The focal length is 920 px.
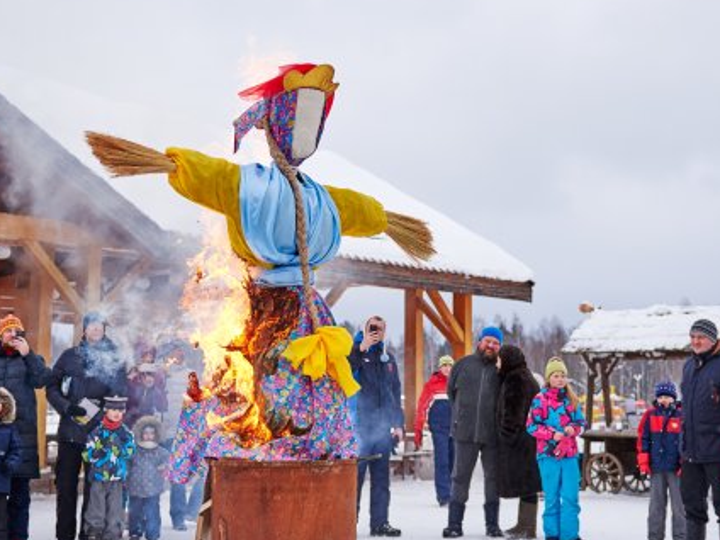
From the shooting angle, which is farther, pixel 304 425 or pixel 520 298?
pixel 520 298

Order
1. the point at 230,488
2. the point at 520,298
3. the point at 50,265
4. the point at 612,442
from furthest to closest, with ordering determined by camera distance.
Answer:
the point at 520,298 > the point at 612,442 > the point at 50,265 > the point at 230,488

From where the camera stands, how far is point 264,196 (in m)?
3.70

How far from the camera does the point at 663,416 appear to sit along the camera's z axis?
775cm

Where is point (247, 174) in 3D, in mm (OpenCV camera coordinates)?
(-456, -388, 3720)

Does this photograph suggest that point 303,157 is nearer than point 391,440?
Yes

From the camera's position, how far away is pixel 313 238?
3852 millimetres

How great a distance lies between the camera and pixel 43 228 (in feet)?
33.5

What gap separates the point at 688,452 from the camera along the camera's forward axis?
7.03 metres

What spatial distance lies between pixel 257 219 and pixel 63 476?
4.63 meters

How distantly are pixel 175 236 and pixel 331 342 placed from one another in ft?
22.7

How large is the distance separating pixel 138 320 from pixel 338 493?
1020cm

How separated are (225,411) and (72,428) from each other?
14.1 feet

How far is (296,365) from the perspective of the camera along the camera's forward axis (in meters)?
3.61

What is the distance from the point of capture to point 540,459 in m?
7.94

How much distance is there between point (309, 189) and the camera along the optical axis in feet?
12.9

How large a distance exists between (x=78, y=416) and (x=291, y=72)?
4.72 meters

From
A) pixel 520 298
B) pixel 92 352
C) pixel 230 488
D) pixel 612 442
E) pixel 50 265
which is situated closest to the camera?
pixel 230 488

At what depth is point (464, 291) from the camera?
15.0 metres

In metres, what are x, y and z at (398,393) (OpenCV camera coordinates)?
(0.36, 1.16, 8.75)

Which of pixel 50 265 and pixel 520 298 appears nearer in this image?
pixel 50 265

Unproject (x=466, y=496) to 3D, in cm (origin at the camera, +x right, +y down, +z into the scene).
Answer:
(96, 205, 838)

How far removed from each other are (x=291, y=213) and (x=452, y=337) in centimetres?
1224
